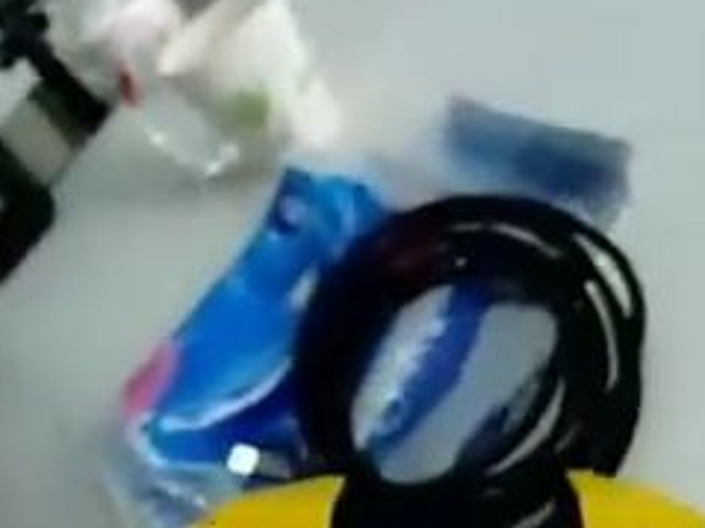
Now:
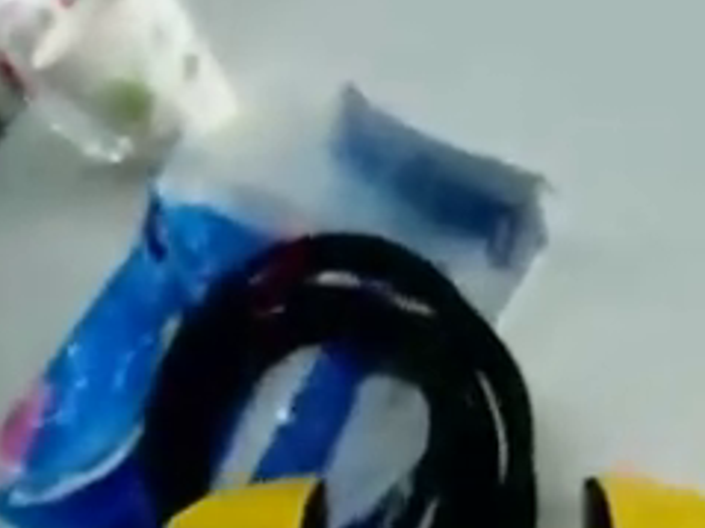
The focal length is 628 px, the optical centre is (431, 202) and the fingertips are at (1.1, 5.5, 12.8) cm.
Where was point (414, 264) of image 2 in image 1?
[544, 212]
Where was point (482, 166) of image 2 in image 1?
[582, 140]
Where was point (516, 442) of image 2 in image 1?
[626, 352]
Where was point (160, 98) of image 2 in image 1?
[276, 108]
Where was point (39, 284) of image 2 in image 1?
[145, 271]
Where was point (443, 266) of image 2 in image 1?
[568, 212]
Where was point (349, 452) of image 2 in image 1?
[482, 364]
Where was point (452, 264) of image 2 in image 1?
[572, 211]
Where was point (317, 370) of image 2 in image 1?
[450, 303]
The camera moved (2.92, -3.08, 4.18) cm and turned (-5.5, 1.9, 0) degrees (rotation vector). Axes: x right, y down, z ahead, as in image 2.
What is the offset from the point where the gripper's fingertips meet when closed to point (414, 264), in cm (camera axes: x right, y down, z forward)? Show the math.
Same point in image 1: (544, 212)
Lens distortion: small
Corrected for the turn = (544, 212) rotated by (5.5, -1.9, 0) degrees = (523, 152)
Shift in y = 152 - 264 = -112 px
Pixels from centre = 152 - 202 = -50 px
Depth = (focal length · move down - pixels from centre · move ahead) / shift = (628 · (-3.08) - (-50) · 4.18) / (-112) = (-1934.24 - (-209)) / (-112) = -1725.24 / (-112) = 15.4 cm
Right of the camera = (x - centre x) · depth / focal length = (414 - 431) · 15.4 / 628 = -0.4 cm
Down from the camera = (y - centre y) · depth / focal length = (264 - 202) · 15.4 / 628 = 1.5 cm
Offset = (right, down, depth) - fingertips = (-0.4, 1.5, 15.4) - (1.1, 5.5, 12.8) = (-1.5, -4.0, 2.6) cm
Between the fingers? no
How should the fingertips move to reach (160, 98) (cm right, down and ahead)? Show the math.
Same point in image 1: (276, 108)
Lens distortion: too large to triangulate
Depth by eye ≈ 23.7 cm
Right of the camera ≈ -11.1 cm
Down from the camera ≈ -4.3 cm
Offset = (right, down, depth) - fingertips = (-11.1, -4.3, 23.7) - (1.1, 5.5, 12.8) = (-12.2, -9.8, 10.9) cm
Between the fingers? no
